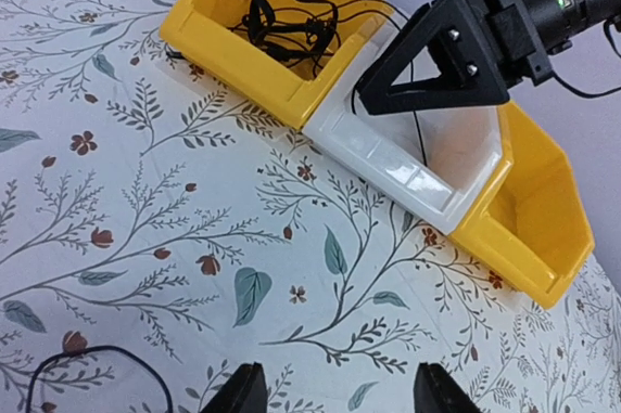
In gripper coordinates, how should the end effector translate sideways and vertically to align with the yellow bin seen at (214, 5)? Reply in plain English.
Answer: The in-plane displacement from the gripper axis to the yellow bin seen at (214, 5) amounts to 4 inches to the left and 4 inches up.
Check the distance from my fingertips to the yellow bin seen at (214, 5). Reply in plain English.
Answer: Right now, the yellow bin seen at (214, 5) is 10 inches from the gripper tips.
